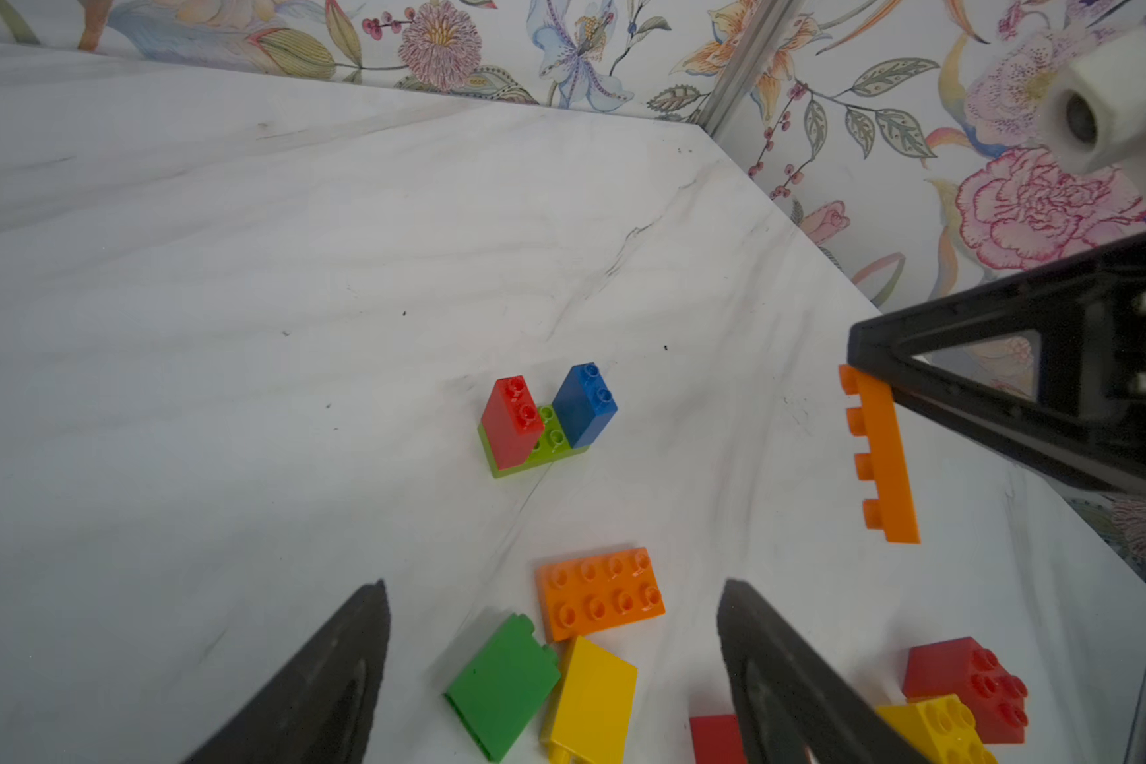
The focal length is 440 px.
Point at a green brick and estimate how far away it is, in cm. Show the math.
Position in the image: (498, 693)
Edge pixels: (473, 659), (536, 713)
Size in the image = √((536 − 473)² + (713 − 659)²) = 83 px
True size ≈ 3.2 cm
Depth = focal length × true size / size in the image = 440 × 3.2 / 83 = 17.0 cm
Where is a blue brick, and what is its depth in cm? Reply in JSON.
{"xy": [586, 408], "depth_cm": 24.7}
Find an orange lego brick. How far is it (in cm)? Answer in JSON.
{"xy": [599, 592], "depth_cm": 22.3}
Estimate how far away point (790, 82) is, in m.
0.65
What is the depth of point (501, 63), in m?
0.53
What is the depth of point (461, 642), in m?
0.20
